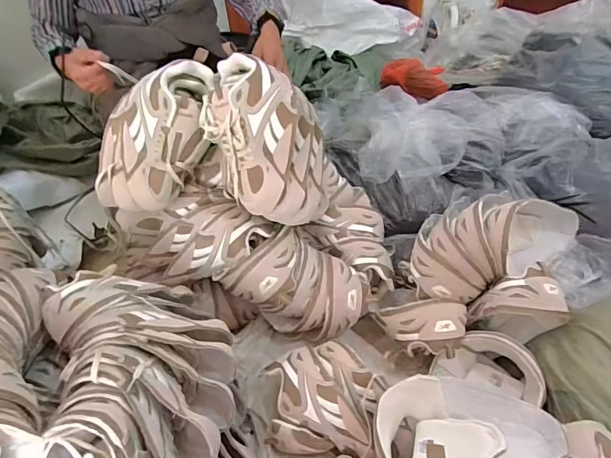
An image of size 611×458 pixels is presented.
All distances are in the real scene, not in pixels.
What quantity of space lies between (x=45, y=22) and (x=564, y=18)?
1575mm

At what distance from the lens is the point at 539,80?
1334mm

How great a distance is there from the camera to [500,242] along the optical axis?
0.750m

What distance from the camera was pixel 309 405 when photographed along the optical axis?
67.3 centimetres

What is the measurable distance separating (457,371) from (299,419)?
302mm

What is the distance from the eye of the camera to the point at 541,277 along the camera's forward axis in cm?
74.6

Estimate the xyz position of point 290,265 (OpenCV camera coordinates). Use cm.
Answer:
(-2.7, 6.7, 77.9)

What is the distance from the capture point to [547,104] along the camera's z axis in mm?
1185

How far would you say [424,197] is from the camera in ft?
3.370

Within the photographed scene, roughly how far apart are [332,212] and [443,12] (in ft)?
4.824

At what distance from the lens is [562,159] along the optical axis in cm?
101.9

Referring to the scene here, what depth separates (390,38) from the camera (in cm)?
173.3

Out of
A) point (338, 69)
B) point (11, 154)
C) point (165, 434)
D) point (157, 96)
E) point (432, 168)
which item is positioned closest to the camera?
point (165, 434)

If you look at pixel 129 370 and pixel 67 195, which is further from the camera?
pixel 67 195

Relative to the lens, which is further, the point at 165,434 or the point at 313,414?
the point at 313,414

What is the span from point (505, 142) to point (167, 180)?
0.878 m

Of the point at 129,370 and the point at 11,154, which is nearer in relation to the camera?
the point at 129,370

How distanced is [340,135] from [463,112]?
34.7cm

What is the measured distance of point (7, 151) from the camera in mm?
1187

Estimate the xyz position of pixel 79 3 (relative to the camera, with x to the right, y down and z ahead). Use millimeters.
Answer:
(-490, -490, 910)

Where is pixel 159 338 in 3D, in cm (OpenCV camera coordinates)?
(-21.2, 15.8, 60.9)

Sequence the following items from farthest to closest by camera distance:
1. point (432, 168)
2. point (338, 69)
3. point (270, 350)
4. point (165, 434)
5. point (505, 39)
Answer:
point (505, 39)
point (338, 69)
point (432, 168)
point (270, 350)
point (165, 434)

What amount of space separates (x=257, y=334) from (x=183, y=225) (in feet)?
0.889
